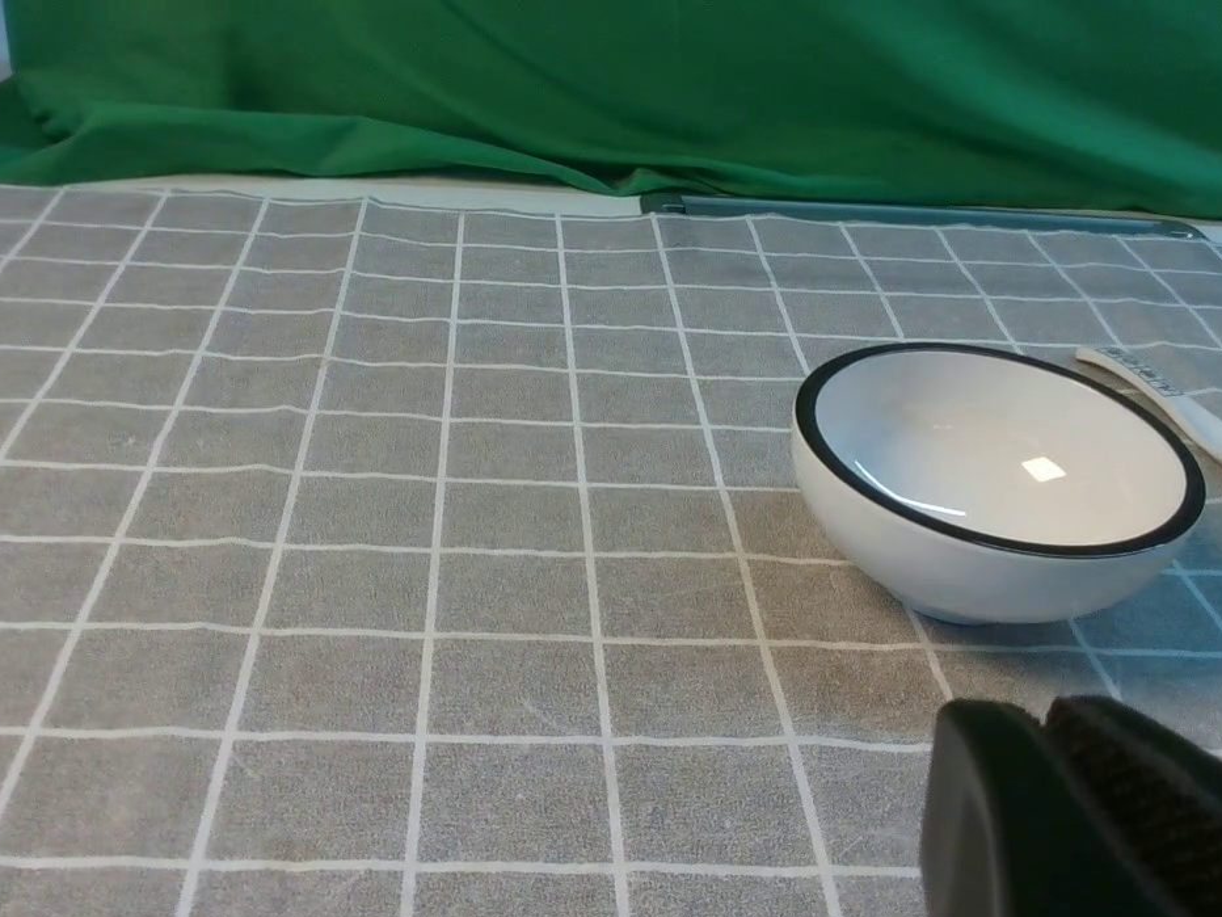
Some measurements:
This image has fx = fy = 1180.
1. Is the bowl at column 1001, row 487 narrow enough relative to a 5 centimeters gripper opening? Reply YES or NO.
NO
2. Right or left? Which way must the bowl at column 1001, row 487 be moved for it to appear horizontally centred in the photo?
left
